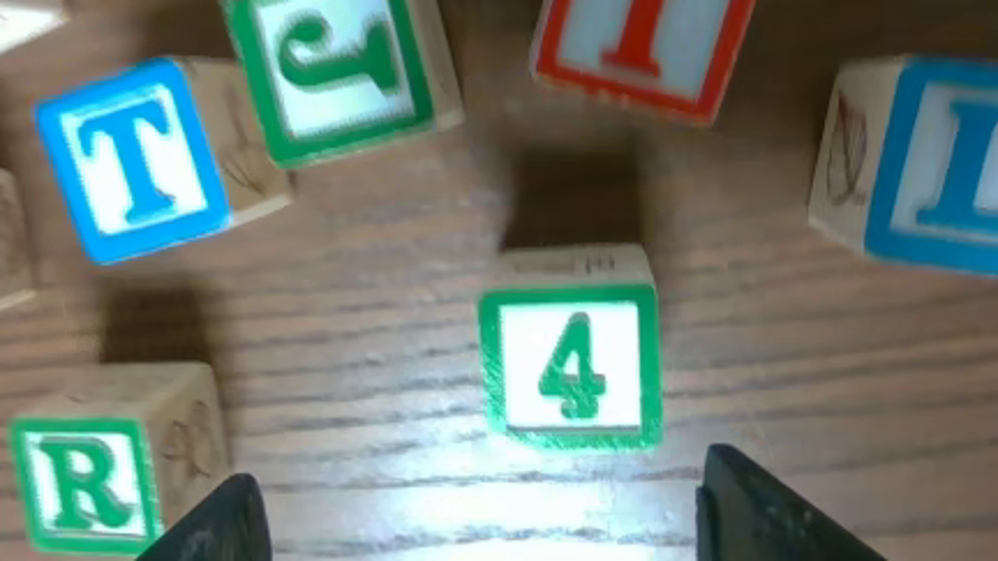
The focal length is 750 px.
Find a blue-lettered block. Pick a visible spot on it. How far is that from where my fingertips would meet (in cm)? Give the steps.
Where the fingertips would meet: at (459, 523), depth ≈ 9.5 cm
Blue-lettered block: at (964, 148), depth ≈ 10.9 cm
Ahead = object depth - fingertip depth = 10.9 - 9.5 = 1.4 cm
Right of the fingertips ≈ 7.4 cm
Down from the fingertips ≈ -4.9 cm
Total distance = √(ahead² + right² + down²) = √(1.4² + 7.4² + (-4.9)²) = 9.0 cm
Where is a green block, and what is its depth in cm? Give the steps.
Location: (569, 308)
Edges: (482, 354), (660, 346)
Span in the image = √((660 - 482)² + (354 - 346)²) = 178 px
Physical span ≈ 3.0 cm
Distance from the camera = focal length × physical span / span in the image = 750 × 3.0 / 178 = 12.6 cm
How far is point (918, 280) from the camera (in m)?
0.14
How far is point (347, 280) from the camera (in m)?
0.16
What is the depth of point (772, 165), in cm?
14.4
